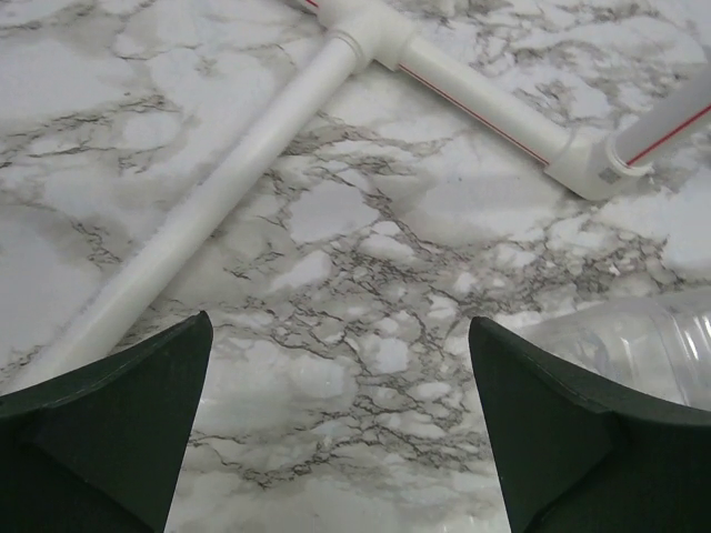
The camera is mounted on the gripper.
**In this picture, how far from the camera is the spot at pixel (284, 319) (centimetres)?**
Approximately 25.8 cm.

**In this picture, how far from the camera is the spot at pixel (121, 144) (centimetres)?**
Approximately 27.1 cm.

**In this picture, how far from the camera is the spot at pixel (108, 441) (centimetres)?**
Approximately 8.8 cm.

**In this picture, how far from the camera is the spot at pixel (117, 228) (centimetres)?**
Approximately 25.6 cm.

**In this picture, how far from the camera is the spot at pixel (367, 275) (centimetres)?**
Approximately 27.3 cm.

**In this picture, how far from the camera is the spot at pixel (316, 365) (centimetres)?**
Approximately 25.4 cm.

